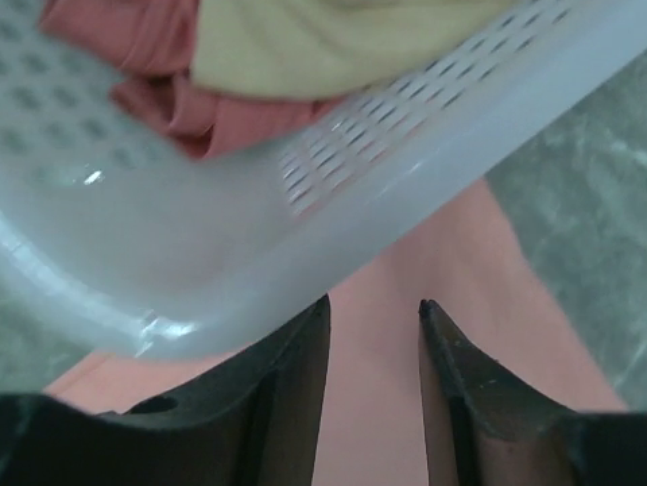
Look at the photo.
Relative to where the hand is now, is the pink cloth at (124, 7) left or right? Return JSON.
=> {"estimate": "left"}
How far does the hand need to go straight ahead to be even with the pink cloth at (124, 7)? (in cm) Return JSON.
=> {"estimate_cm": 5.8}
